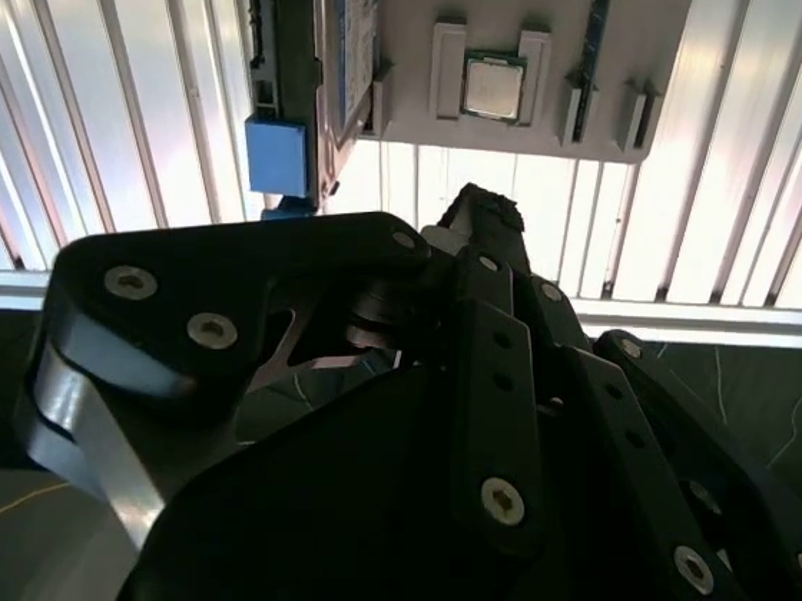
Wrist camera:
The physical width of the processor chip at (493, 77) comes out to 3.2 cm.
